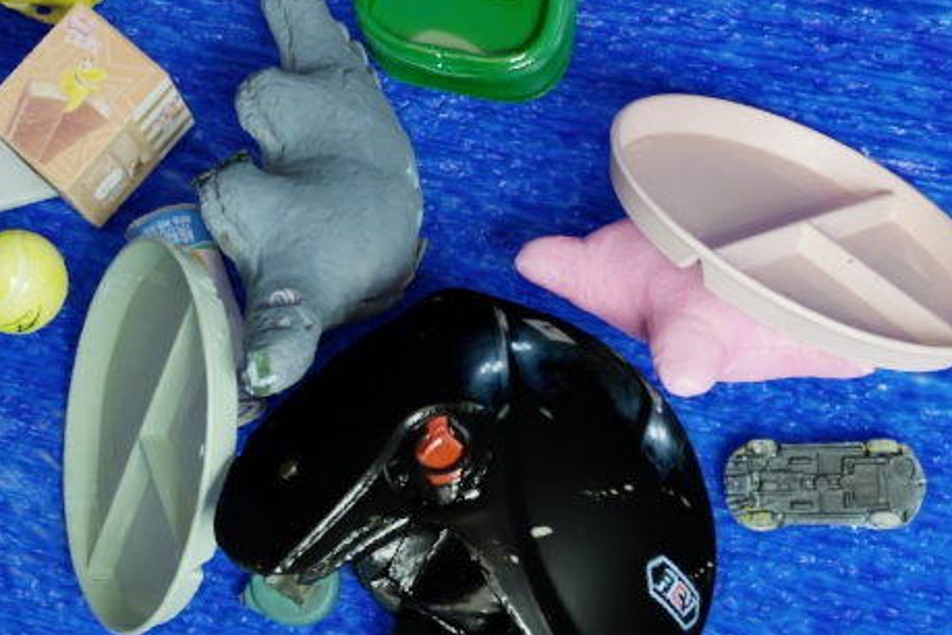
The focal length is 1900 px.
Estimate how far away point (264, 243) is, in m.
1.171
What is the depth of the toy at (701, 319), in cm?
104.8
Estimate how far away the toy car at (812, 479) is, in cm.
105.1
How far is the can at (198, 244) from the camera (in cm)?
116.7
